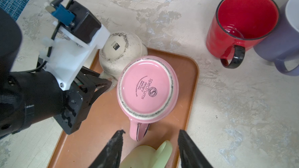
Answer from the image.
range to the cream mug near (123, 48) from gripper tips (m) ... 0.150
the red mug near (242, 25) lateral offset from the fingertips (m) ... right: 0.199
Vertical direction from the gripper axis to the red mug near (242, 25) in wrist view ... up
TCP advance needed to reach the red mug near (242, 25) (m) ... 0.195
